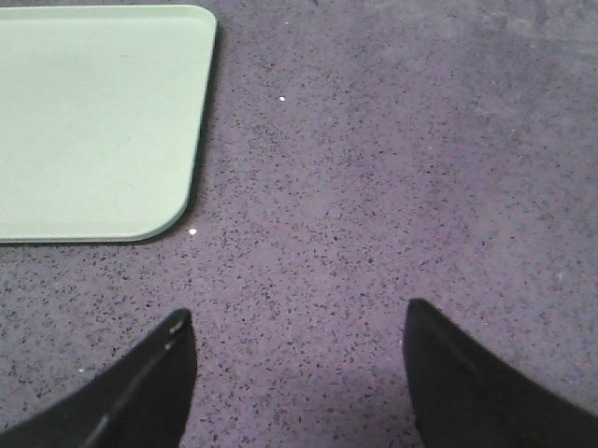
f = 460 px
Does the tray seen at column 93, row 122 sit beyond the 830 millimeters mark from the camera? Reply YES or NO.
NO
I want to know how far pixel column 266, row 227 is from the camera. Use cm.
30 centimeters
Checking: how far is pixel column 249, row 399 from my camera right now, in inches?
9 inches
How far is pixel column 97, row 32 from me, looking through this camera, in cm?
44 centimeters
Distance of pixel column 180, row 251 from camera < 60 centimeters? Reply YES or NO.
YES
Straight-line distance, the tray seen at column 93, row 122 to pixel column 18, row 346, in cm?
18 centimeters
